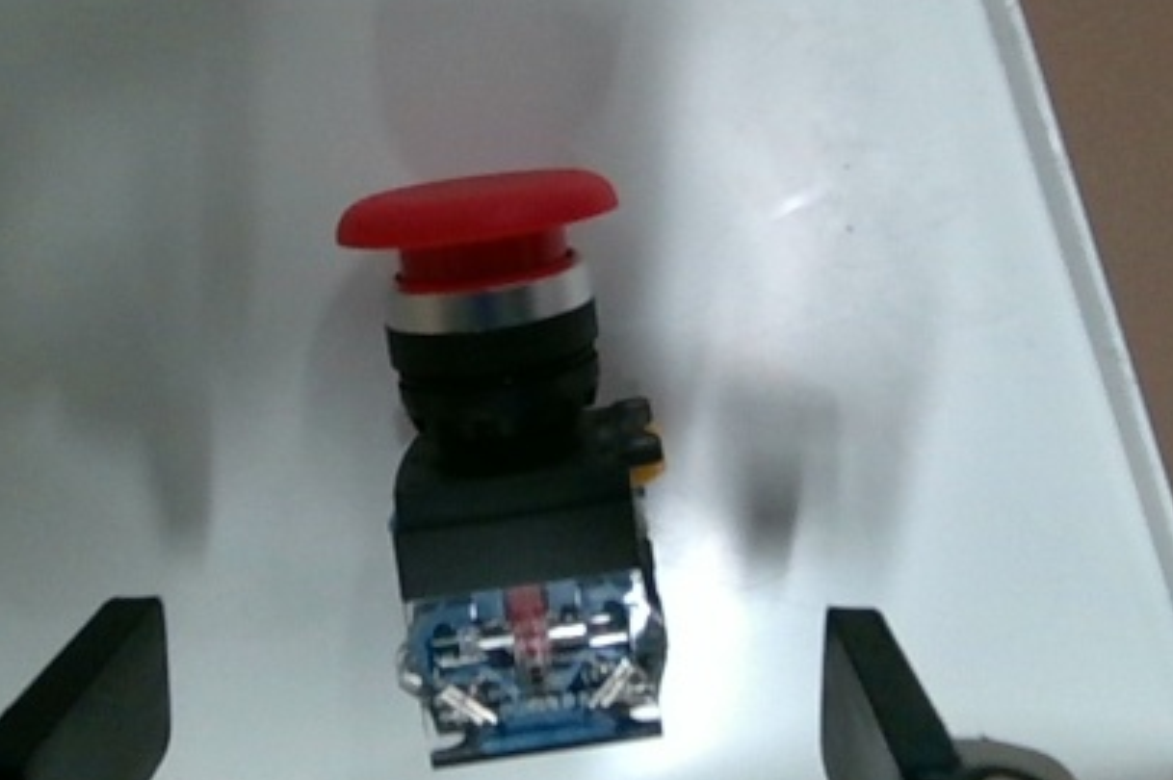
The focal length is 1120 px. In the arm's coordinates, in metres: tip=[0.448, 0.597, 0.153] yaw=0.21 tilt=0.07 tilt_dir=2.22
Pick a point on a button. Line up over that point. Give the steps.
Button: pixel (501, 455)
Spot straight below the gripper: (505, 633)
Offset right in the picture ~ 0.001 m
Offset up in the picture ~ 0.029 m
Picture right, in the arm's axes = (cos(yaw), sin(yaw)) = (cos(0.21), sin(0.21)) = (0.978, 0.208)
Picture up, in the arm's axes = (-sin(yaw), cos(yaw)) = (-0.208, 0.978)
Move = offset right * picture right + offset up * picture up = 0.001 * (0.978, 0.208) + 0.029 * (-0.208, 0.978) = (-0.005, 0.029) m
New position = tip + move = (0.448, 0.597) + (-0.005, 0.029) = (0.443, 0.626) m
Length of the move = sqrt((-0.005)**2 + 0.029**2) = 0.029 m
Lined up already (within 0.02 m)? 0.029 >= 0.02, so no
